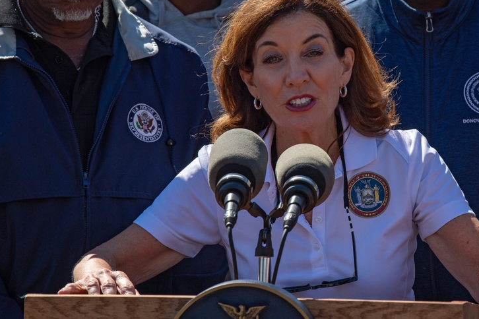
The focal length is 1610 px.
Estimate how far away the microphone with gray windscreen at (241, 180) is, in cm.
441.0
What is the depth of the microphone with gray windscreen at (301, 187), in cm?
440.6
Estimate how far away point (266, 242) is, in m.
4.336
